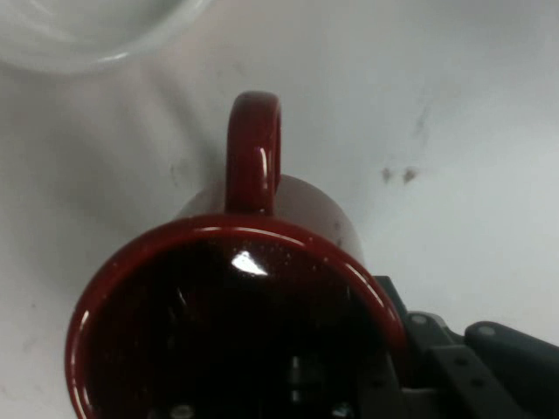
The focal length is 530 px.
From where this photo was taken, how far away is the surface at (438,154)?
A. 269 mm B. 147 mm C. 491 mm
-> A. 269 mm
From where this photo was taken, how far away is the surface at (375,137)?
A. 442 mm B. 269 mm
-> B. 269 mm
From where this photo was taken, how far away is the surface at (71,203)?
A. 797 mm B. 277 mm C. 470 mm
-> B. 277 mm
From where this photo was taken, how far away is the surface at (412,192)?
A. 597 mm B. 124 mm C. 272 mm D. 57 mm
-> C. 272 mm
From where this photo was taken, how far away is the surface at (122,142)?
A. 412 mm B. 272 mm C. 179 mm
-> B. 272 mm
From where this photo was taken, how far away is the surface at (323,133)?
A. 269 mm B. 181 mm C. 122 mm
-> A. 269 mm
